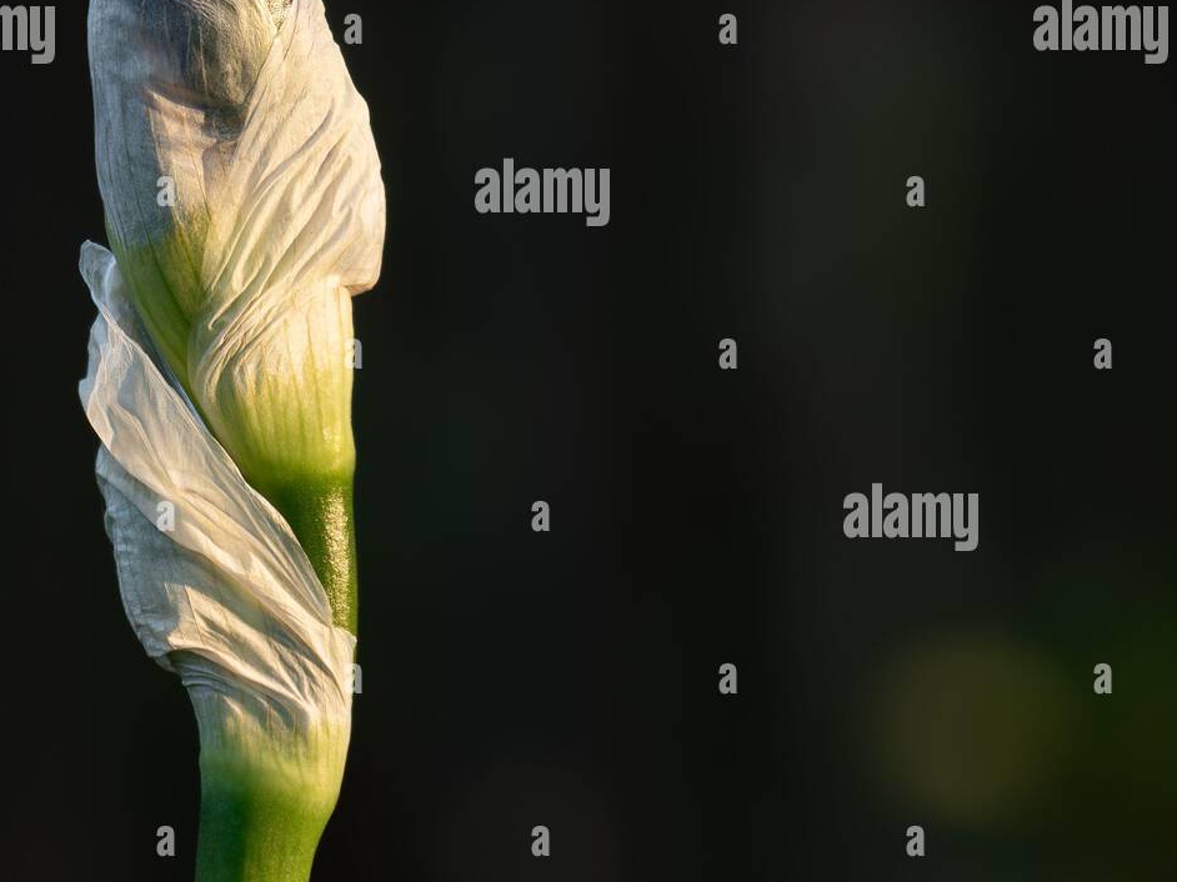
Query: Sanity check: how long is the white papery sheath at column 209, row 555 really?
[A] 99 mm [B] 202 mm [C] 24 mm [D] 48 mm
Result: D
